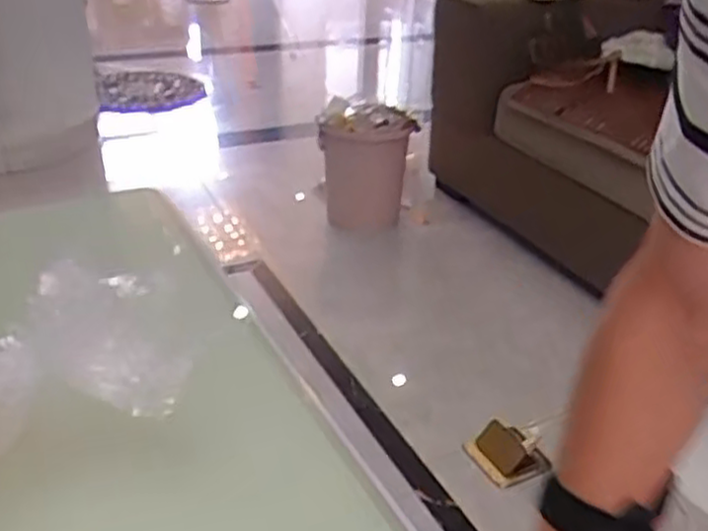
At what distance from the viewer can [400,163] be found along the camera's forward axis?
188.4cm

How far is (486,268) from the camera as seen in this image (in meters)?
1.622

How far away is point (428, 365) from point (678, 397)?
3.530 feet

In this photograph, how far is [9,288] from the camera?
47.60 inches

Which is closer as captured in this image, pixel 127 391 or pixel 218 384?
pixel 127 391

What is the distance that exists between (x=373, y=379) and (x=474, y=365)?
0.217 m

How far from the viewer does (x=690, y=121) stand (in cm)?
31.3

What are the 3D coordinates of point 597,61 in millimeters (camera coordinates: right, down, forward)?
(605, -506, 1844)

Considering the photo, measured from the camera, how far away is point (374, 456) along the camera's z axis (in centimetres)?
126.6

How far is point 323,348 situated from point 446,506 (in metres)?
0.413

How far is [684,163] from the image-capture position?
32.9cm

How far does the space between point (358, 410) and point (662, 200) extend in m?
1.069

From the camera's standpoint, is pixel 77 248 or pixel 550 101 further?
pixel 550 101

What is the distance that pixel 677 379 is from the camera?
0.402 m

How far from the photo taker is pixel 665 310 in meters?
0.385

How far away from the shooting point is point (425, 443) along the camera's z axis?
4.644 feet

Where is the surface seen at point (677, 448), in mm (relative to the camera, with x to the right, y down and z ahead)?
(181, 102, 413)

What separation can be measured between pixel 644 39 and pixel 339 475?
1.651 metres

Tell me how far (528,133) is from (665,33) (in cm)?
59.5

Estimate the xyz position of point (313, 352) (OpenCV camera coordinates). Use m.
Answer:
(-0.077, 0.168, 1.447)

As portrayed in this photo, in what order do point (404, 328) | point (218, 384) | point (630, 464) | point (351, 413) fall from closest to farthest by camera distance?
point (630, 464), point (218, 384), point (351, 413), point (404, 328)

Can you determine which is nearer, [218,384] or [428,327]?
[218,384]

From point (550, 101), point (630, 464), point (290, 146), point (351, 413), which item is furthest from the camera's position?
point (290, 146)
